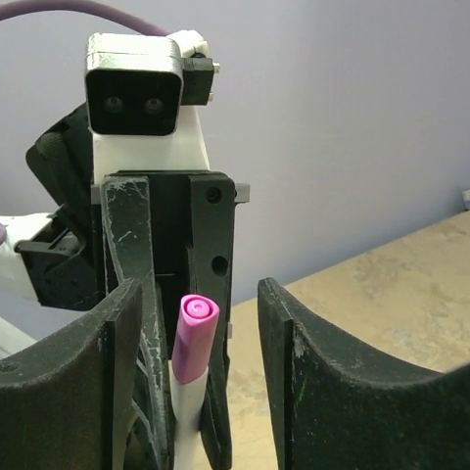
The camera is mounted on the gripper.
From the image, the width of the pink cap is estimated at 1.1 cm.
The camera is separated from the pink cap by 12.6 cm.
